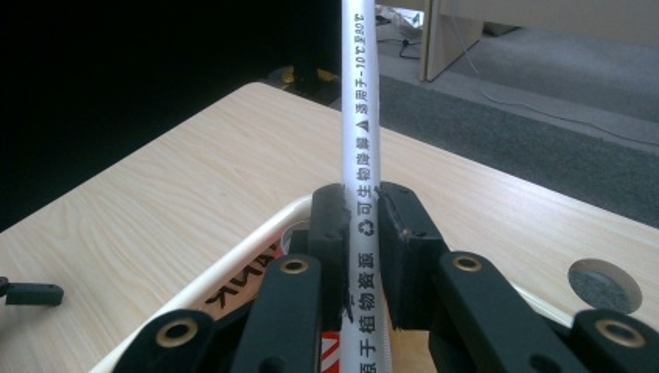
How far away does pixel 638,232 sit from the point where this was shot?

0.302 m

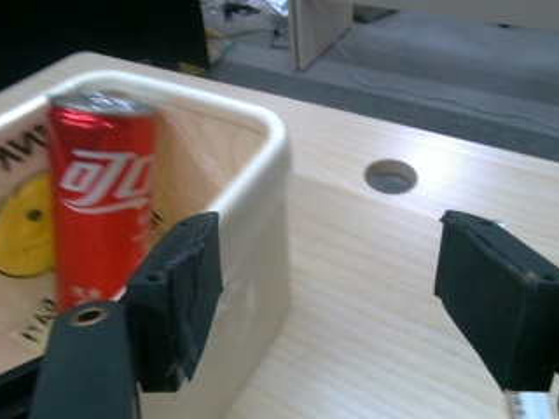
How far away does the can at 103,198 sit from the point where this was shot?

0.209 m

